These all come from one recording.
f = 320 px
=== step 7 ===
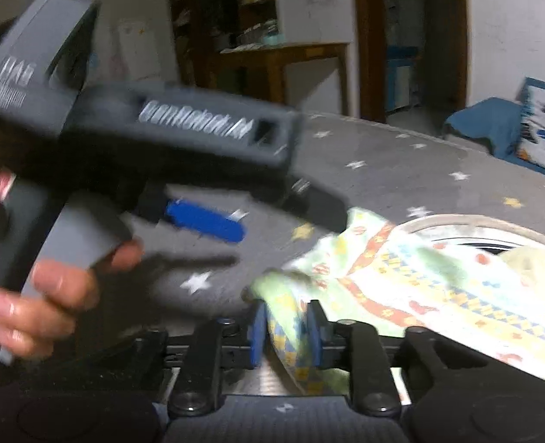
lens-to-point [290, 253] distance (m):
0.290
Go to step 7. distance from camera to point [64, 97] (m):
0.101
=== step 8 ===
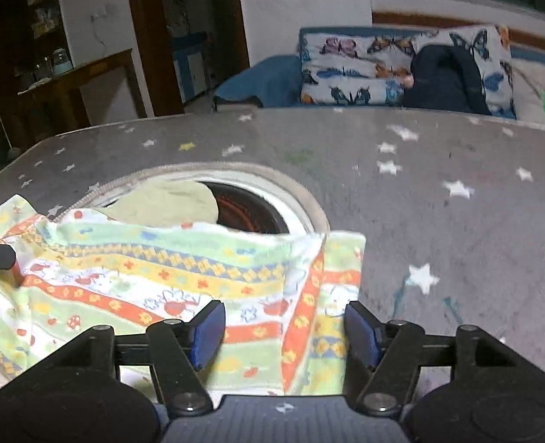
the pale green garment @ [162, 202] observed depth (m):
0.271
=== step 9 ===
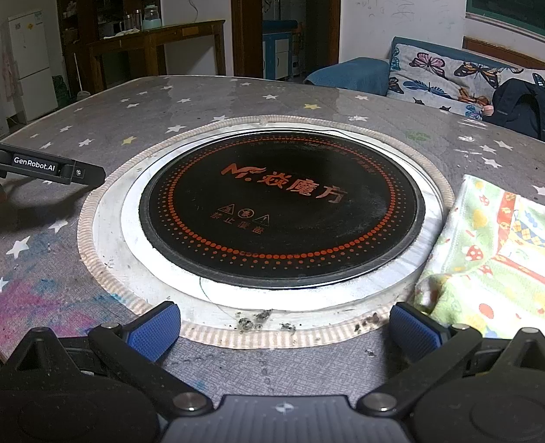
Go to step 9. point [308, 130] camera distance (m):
0.380
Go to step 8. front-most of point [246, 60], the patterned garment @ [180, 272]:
patterned garment @ [180, 272]
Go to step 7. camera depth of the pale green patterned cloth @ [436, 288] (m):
0.209
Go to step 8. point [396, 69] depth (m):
1.410
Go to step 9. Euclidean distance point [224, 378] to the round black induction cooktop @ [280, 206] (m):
0.145
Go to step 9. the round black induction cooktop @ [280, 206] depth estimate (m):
0.251
